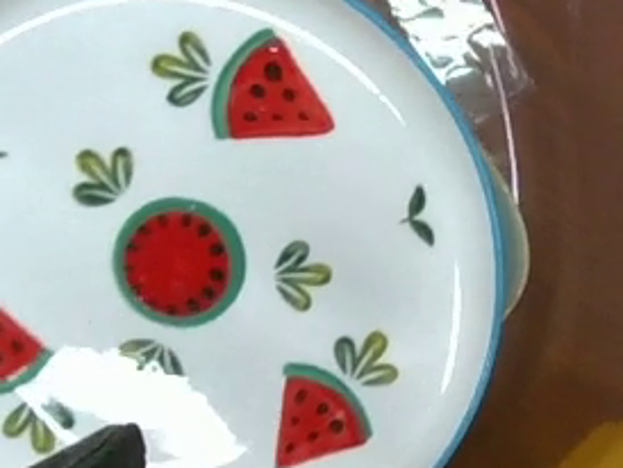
<question>Find the distance between pixel (x=101, y=385) and the camera. Reply in plain English.</question>
<answer>The distance between the lens and pixel (x=101, y=385) is 29.5 centimetres.</answer>
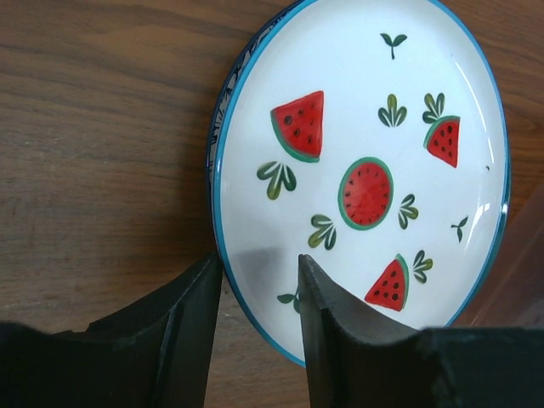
<question>Find the distance between pixel (x=216, y=348) and the camera. Reply in plain English.</question>
<answer>The distance between the lens and pixel (x=216, y=348) is 19.4 centimetres.</answer>
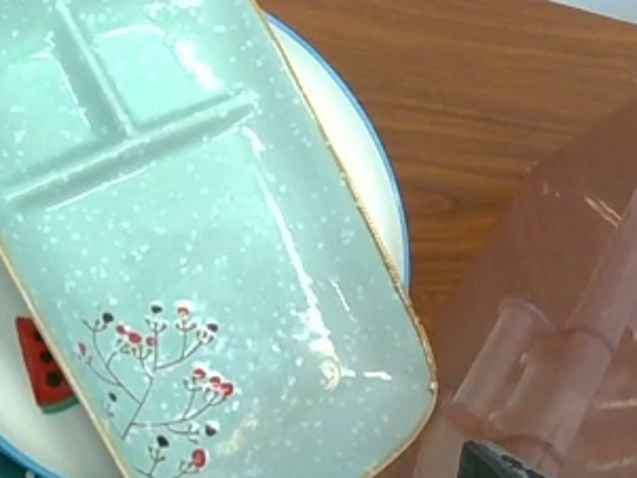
<question>Find the distance between pixel (x=259, y=106) and the camera. Reply in plain English.</question>
<answer>The distance between the lens and pixel (x=259, y=106) is 32.6 centimetres.</answer>
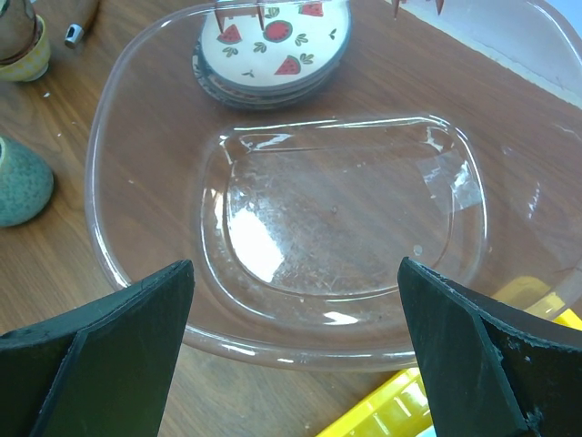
<question>Find the distance between pixel (x=360, y=15) and the camera. Reply in plain English.</question>
<answer>The distance between the lens and pixel (x=360, y=15) is 54.4 centimetres.</answer>
